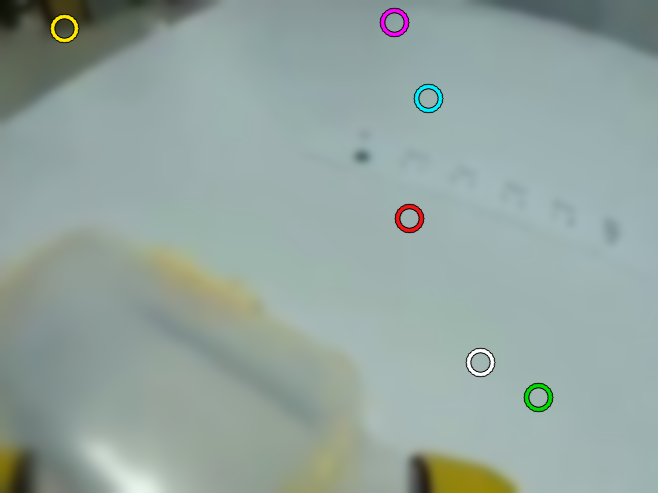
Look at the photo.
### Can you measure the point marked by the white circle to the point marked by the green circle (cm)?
3.8 cm

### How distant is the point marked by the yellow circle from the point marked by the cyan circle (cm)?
473.5 cm

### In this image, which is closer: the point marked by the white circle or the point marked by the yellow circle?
the point marked by the white circle

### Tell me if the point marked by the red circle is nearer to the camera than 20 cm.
no

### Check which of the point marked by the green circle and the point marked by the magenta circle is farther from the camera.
the point marked by the magenta circle

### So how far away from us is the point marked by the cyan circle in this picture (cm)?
43.5 cm

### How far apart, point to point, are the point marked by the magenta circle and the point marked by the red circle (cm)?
47.1 cm

